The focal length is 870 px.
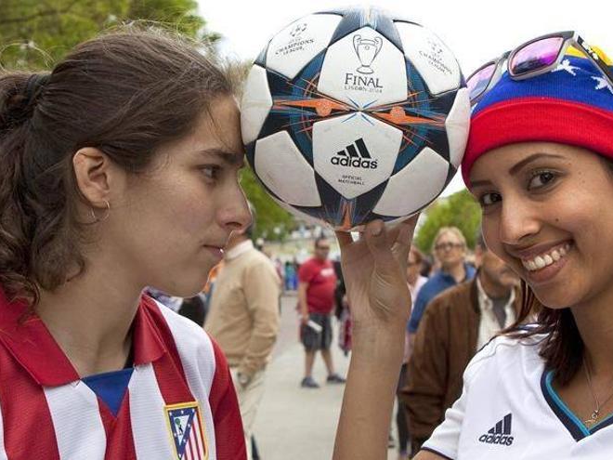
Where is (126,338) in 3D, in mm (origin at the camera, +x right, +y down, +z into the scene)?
(-513, 311, 2489)

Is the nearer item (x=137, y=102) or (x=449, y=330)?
(x=137, y=102)

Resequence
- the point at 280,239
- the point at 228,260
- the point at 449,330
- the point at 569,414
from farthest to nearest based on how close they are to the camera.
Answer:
the point at 280,239 > the point at 228,260 > the point at 449,330 > the point at 569,414

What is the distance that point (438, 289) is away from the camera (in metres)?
7.80

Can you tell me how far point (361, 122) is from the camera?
86.8 inches

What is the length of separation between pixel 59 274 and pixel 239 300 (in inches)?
173

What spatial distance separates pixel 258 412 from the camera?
10.2m

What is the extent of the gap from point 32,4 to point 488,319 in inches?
375

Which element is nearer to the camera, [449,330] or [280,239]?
[449,330]

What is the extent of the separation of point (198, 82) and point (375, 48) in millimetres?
502

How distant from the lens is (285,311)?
28.5m

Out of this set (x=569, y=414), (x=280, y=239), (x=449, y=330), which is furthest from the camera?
(x=280, y=239)

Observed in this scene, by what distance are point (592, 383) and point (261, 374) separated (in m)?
4.58

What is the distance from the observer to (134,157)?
7.48 feet

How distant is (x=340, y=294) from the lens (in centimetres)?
1225

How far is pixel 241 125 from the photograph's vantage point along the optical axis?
7.90 feet

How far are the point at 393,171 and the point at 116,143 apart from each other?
2.38 feet

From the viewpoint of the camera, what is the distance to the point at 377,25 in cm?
230

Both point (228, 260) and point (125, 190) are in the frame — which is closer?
point (125, 190)

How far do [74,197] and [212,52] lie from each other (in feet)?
1.99

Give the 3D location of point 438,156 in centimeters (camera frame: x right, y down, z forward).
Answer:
(35, -19, 229)

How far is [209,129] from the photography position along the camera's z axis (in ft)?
7.68

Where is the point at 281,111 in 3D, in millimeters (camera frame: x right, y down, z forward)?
(-64, -309, 2271)
